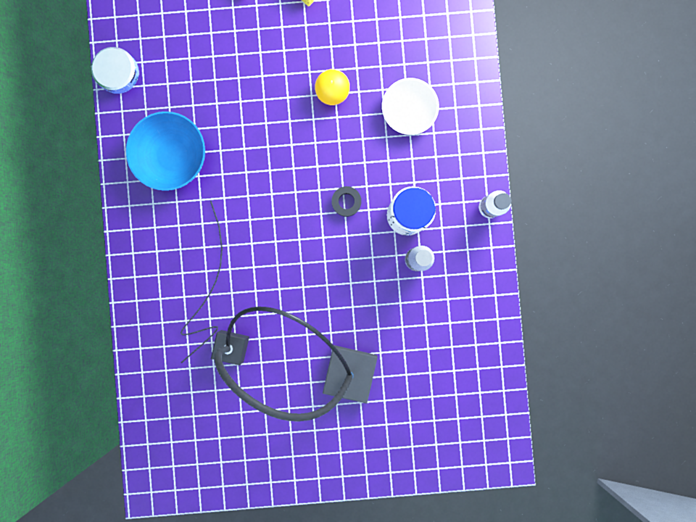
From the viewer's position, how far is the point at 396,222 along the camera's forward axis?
3.875 feet

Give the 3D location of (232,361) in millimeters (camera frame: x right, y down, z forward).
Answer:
(-222, 193, 1252)

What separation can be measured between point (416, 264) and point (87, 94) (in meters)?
1.292

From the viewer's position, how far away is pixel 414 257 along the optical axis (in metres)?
1.197

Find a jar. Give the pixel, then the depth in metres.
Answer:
(411, 211), 1.163 metres

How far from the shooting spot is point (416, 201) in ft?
3.818

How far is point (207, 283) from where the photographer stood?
130.6 centimetres

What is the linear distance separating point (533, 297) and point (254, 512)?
1.102 m

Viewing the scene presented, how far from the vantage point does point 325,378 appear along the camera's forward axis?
1.269 metres

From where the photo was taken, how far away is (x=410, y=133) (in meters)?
1.279

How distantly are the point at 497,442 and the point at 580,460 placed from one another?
893 millimetres

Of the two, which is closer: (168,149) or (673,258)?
(168,149)

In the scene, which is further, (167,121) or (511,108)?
(511,108)

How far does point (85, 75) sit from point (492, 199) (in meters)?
1.366

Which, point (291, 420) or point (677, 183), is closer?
point (291, 420)

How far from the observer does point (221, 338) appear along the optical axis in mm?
1253

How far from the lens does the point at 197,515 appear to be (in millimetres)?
2037

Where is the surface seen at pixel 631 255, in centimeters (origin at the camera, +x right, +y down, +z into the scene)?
(89.2, -1.7, 204.9)
